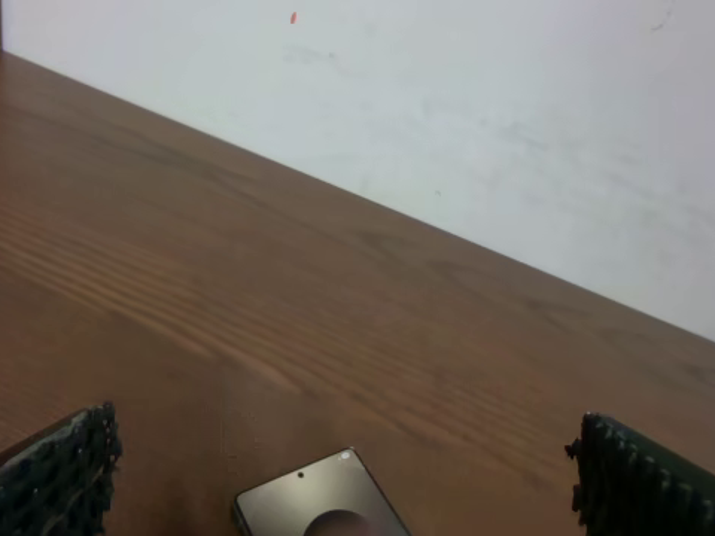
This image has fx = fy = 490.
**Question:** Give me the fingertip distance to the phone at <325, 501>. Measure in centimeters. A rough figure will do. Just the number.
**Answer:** 18

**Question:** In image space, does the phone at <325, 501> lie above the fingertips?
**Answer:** no

